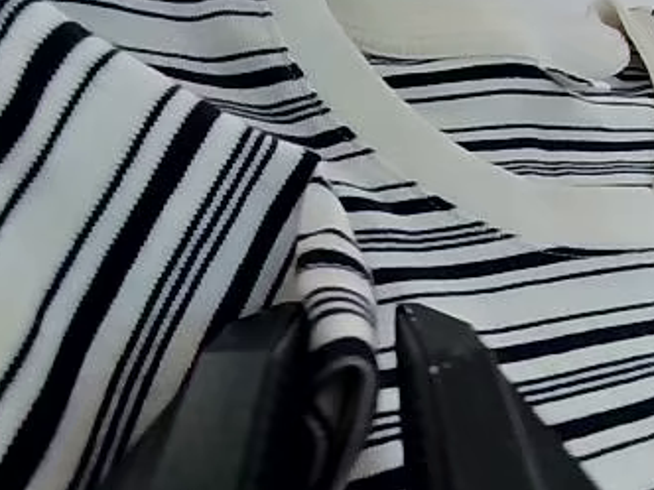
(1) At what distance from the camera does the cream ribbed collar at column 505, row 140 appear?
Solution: about 169 mm
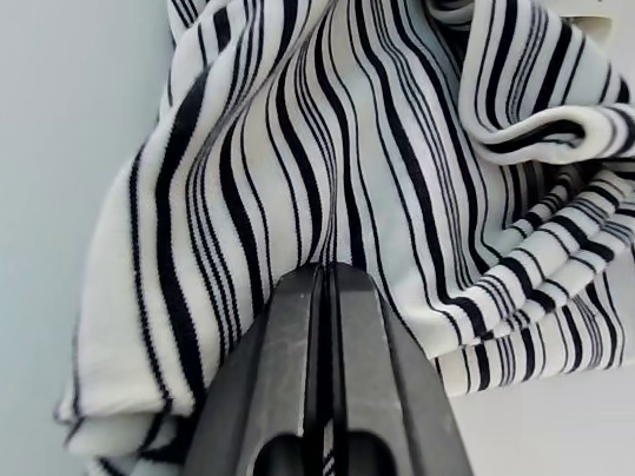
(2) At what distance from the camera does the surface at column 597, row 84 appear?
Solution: about 106 mm
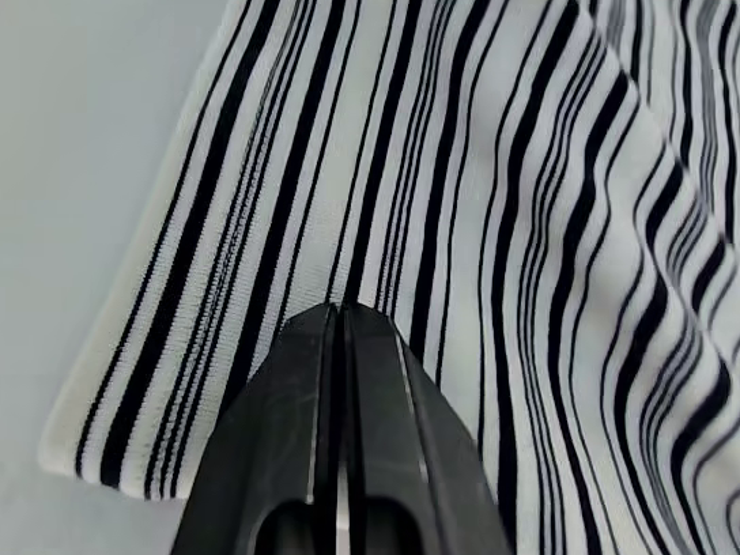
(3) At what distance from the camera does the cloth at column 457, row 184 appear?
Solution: about 119 mm
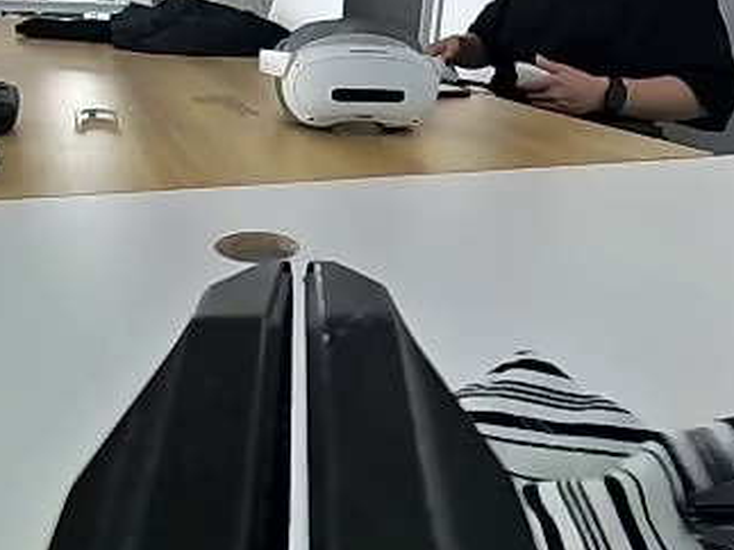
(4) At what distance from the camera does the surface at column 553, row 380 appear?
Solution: about 290 mm
